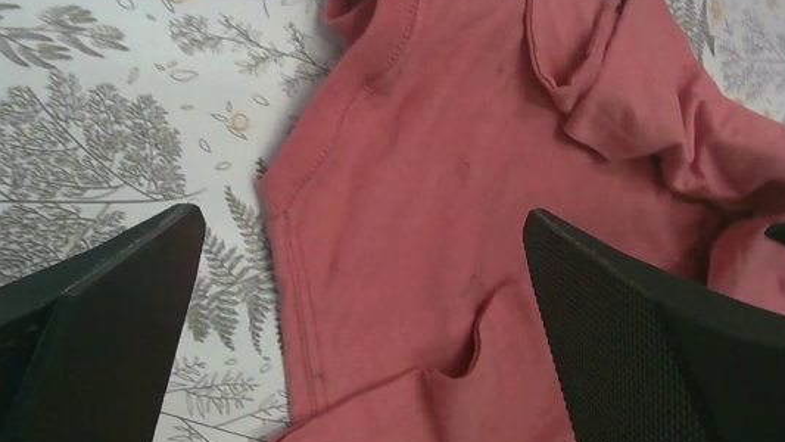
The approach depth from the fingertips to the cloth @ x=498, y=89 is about 154 mm.
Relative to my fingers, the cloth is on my right.
